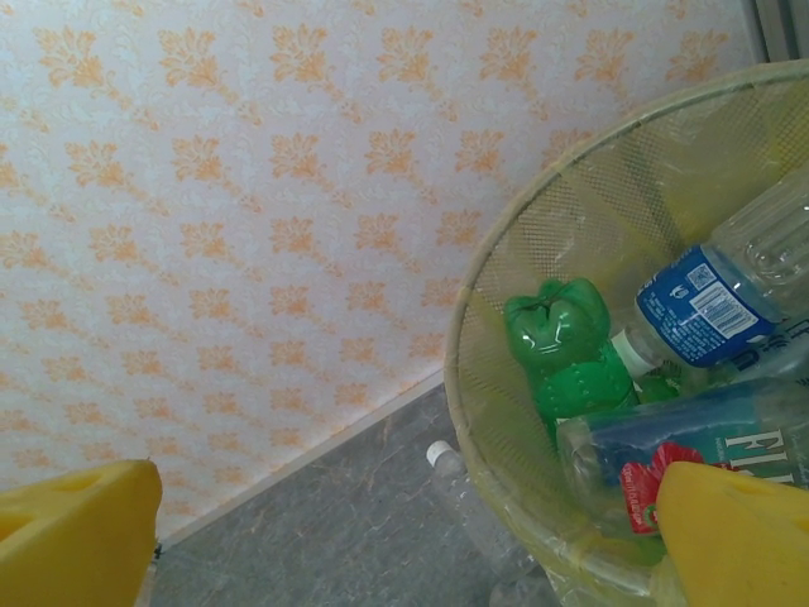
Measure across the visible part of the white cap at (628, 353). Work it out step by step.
Actual size ≈ 2.9 cm
Endpoints: (615, 337), (644, 373)
Apparent size = √((644 - 615)² + (373 - 337)²) = 46 px
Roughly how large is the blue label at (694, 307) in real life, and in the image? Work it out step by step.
Actual size ≈ 6.0 cm
Endpoints: (660, 272), (738, 351)
Apparent size = √((738 - 660)² + (351 - 272)²) = 111 px
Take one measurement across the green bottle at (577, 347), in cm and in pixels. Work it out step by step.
Actual size ≈ 5.2 cm
Endpoints: (524, 368), (609, 335)
Apparent size = √((609 - 524)² + (368 - 335)²) = 91 px
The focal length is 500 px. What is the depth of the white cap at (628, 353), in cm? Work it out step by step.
Distance = focal length × actual size / apparent size = 500 × 2.9 / 46 = 31.5 cm
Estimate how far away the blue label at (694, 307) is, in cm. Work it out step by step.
Distance = focal length × actual size / apparent size = 500 × 6.0 / 111 = 27.0 cm
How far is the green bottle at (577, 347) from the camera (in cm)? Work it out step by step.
Distance = focal length × actual size / apparent size = 500 × 5.2 / 91 = 28.6 cm
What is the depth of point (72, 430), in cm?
71.0
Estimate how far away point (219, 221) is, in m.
0.53
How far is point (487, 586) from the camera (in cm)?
49.0
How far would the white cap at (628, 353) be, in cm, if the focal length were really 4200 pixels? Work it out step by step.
Distance = focal length × actual size / apparent size = 4200 × 2.9 / 46 = 264.8 cm
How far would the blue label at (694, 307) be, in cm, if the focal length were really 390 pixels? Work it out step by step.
Distance = focal length × actual size / apparent size = 390 × 6.0 / 111 = 21.1 cm
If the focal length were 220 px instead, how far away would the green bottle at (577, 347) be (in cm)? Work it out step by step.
Distance = focal length × actual size / apparent size = 220 × 5.2 / 91 = 12.6 cm
